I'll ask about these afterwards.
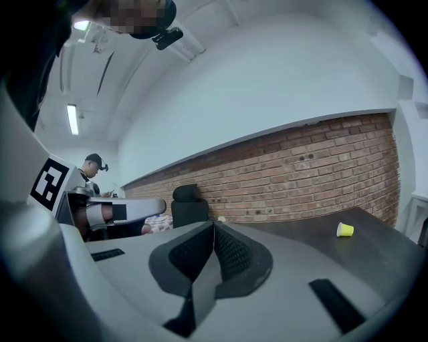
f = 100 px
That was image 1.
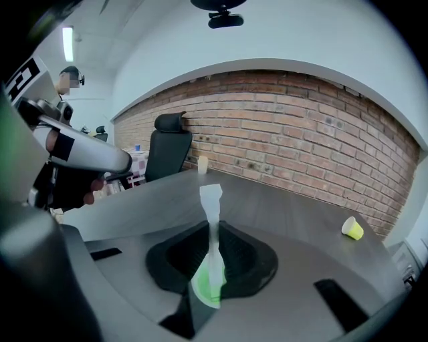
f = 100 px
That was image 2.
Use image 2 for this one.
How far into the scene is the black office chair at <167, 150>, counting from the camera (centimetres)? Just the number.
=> 70.3
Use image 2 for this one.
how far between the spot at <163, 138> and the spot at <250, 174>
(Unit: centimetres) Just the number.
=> 70.4
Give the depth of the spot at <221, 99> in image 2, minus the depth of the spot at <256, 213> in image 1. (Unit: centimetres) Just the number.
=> -14.8
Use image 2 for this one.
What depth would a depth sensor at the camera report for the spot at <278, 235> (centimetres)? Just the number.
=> 22.2
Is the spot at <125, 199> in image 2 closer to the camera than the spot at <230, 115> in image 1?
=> yes
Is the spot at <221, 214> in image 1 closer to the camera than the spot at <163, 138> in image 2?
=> no
